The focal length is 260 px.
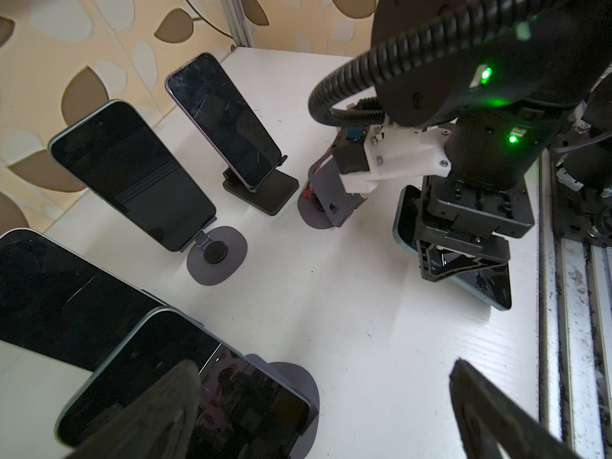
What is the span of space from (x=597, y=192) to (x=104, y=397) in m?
0.507

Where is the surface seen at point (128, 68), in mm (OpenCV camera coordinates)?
(-347, -297, 536)

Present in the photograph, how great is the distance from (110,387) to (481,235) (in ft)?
0.778

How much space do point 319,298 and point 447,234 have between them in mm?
177

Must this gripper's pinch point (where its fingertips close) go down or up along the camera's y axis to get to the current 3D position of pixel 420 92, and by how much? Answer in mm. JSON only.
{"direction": "up", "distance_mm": 103}

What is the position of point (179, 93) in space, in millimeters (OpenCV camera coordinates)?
(-140, -141, 298)

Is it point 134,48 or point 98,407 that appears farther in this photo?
point 134,48

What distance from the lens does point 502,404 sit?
0.066 meters

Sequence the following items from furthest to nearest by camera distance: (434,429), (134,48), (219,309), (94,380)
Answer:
(134,48) > (219,309) > (434,429) > (94,380)

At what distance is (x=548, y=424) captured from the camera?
21.3cm

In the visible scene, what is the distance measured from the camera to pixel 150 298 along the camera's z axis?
0.881 ft

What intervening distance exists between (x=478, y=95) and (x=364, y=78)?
4.8 centimetres

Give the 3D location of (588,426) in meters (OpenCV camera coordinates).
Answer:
(0.248, 0.162, 0.206)

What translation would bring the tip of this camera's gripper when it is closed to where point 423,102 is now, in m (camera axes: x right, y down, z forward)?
(0.041, -0.099, 0.007)

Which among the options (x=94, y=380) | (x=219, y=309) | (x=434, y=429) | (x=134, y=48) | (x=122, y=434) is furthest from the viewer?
(x=134, y=48)

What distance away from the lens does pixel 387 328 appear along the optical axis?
28.0 centimetres

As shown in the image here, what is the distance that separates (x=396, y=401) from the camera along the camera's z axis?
24.5cm

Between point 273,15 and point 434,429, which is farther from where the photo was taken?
point 273,15

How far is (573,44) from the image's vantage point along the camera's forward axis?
103 mm

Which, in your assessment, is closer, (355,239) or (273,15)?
(355,239)

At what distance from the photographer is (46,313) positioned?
0.223 meters

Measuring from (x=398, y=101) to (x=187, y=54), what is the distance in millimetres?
692

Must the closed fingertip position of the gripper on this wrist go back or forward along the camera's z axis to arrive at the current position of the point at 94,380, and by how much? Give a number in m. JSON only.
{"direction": "forward", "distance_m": 0.045}

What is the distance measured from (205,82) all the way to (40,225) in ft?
1.343

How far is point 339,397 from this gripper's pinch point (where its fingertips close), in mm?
197

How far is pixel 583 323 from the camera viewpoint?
24.3 cm

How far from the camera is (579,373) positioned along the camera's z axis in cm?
22.5
